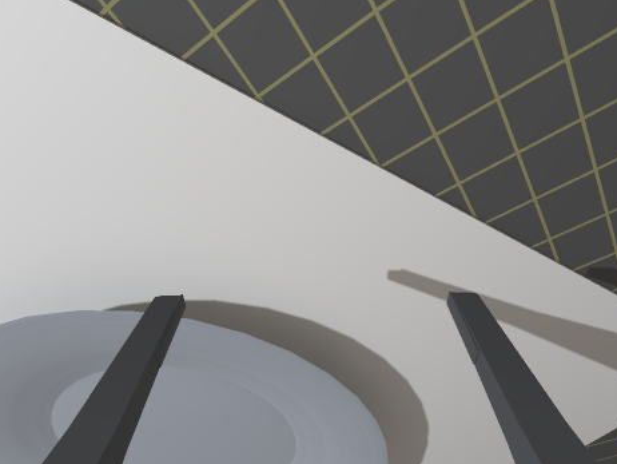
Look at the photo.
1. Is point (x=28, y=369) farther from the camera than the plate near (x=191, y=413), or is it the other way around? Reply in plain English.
Probably the plate near (x=191, y=413).
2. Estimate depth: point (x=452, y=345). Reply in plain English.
Depth: 0.184 m.
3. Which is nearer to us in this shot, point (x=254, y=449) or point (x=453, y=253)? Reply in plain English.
Point (x=453, y=253) is in front.
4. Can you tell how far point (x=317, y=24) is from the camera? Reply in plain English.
I'd say 0.112 m.
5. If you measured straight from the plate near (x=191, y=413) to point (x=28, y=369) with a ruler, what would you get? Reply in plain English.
It comes to 0.086 m.
